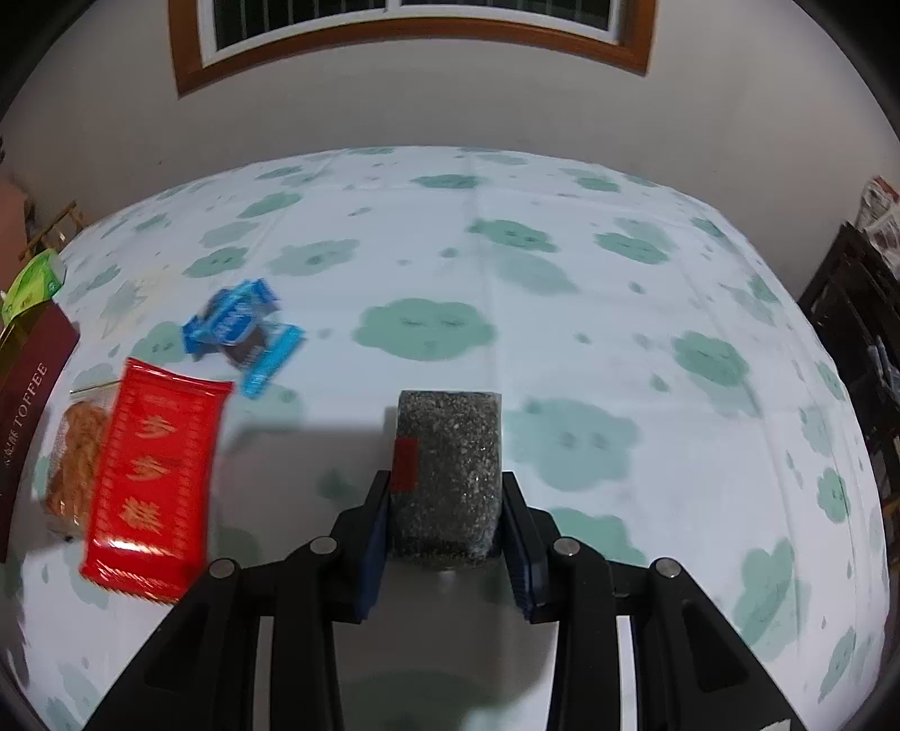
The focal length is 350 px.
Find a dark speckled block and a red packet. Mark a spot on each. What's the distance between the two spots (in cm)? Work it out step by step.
Dark speckled block: pixel (445, 516), depth ≈ 9.6 cm
Red packet: pixel (154, 447), depth ≈ 10.5 cm
Offset across the image ≈ 12.1 cm
Depth offset = 10.5 - 9.6 = 0.9 cm
Distance = √(offset across the image² + depth offset²) = √(12.1² + 0.9²) = 12.1 cm
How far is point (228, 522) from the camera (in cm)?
11.5
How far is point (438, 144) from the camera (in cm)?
87.5
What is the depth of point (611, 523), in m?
0.120
